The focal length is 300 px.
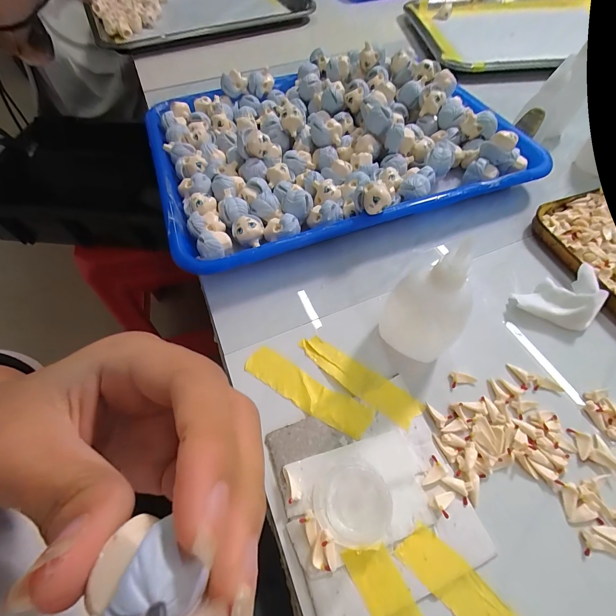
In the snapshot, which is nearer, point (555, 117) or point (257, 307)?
point (257, 307)

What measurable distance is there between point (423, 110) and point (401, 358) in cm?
25.1

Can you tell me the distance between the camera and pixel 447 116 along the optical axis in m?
0.28

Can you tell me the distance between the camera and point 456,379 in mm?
188

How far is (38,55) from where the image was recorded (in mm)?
617

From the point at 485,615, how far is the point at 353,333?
0.15 metres

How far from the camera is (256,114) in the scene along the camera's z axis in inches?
12.26

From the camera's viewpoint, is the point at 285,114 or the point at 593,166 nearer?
the point at 285,114

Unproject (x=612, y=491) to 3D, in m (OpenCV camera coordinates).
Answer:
(0.160, 0.096, 0.157)

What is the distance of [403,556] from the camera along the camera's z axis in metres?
0.14

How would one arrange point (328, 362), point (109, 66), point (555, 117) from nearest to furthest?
1. point (328, 362)
2. point (555, 117)
3. point (109, 66)

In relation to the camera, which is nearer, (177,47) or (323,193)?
(323,193)

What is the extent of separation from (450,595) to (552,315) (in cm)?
17.5

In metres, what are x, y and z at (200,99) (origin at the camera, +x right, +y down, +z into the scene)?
(-0.114, -0.221, 0.317)

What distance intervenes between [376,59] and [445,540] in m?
0.40

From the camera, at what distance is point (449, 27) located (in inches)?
19.69

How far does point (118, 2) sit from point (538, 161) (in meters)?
0.74

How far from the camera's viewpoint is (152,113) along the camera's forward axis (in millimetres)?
316

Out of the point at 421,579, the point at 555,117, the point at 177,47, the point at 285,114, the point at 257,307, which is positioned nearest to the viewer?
the point at 421,579

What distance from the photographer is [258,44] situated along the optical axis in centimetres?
51.2

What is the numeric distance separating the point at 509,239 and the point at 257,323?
22.1 cm

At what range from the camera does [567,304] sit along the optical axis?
0.665 feet

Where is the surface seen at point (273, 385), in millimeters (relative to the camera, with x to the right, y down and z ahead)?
(-22, 49, 190)
